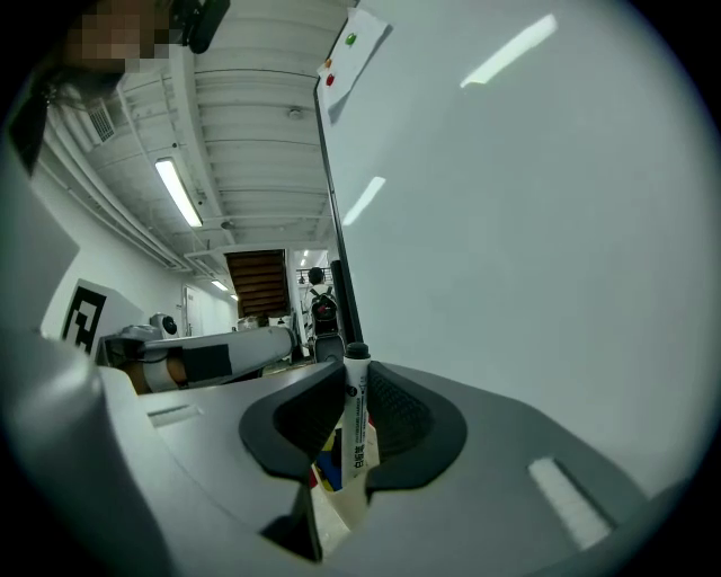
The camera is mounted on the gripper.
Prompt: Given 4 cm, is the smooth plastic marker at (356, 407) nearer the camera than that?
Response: No.

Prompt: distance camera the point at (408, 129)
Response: 10.6 cm.

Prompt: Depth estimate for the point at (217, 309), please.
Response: 382.4 cm.

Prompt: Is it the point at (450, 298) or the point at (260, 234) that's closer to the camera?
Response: The point at (450, 298).

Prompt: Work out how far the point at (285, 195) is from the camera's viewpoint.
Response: 210.9 cm.

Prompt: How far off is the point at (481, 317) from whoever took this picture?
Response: 8.6 cm.

